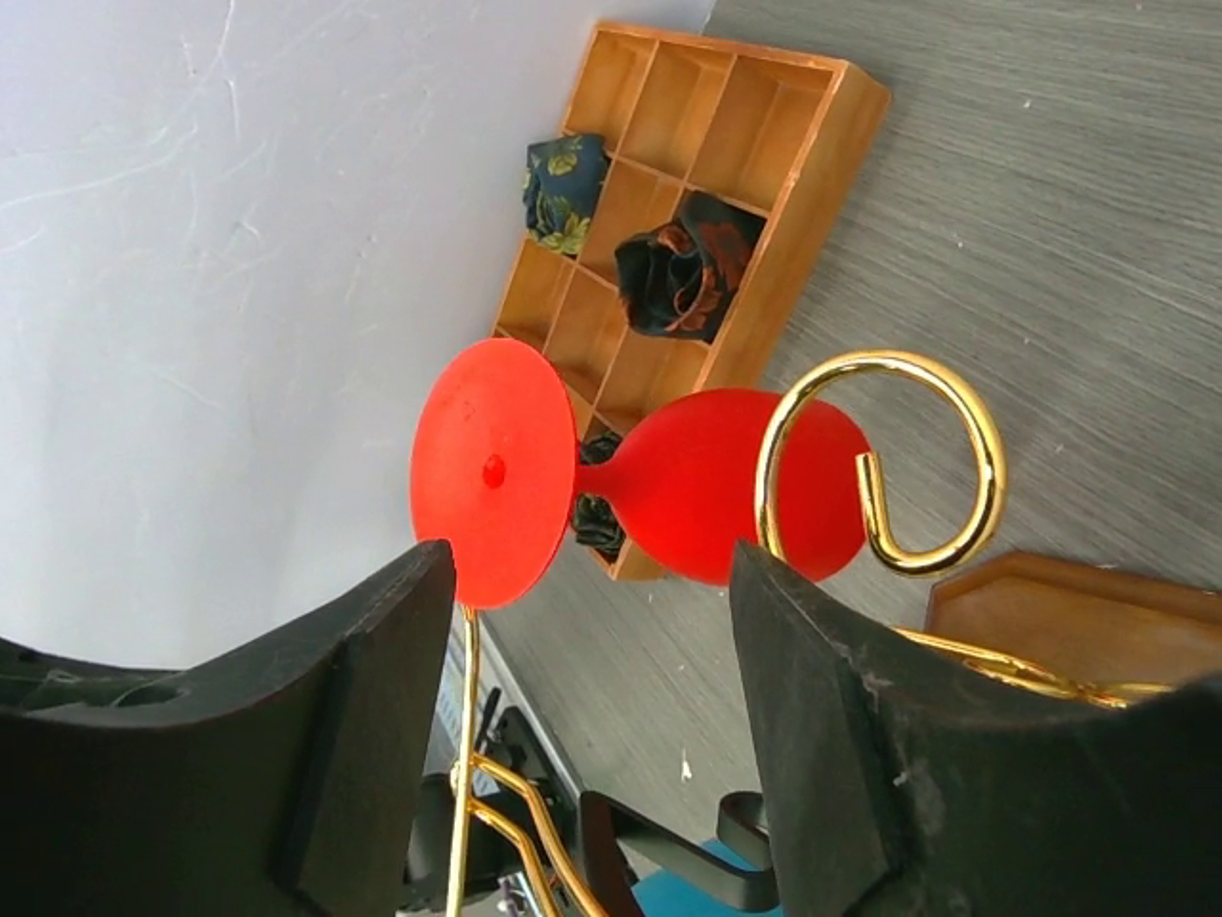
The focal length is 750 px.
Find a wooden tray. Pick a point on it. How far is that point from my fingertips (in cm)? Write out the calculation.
Where the fingertips would meet: pixel (589, 557), depth ≈ 14.9 cm
Wooden tray: pixel (766, 128), depth ≈ 49.8 cm
Ahead = object depth − fingertip depth = 49.8 − 14.9 = 34.9 cm
Right of the fingertips ≈ 11.3 cm
Down from the fingertips ≈ -24.3 cm
Distance = √(ahead² + right² + down²) = √(34.9² + 11.3² + (-24.3)²) = 44.0 cm
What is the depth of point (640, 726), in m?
0.557
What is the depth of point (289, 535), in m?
0.717
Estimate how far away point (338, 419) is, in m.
0.670
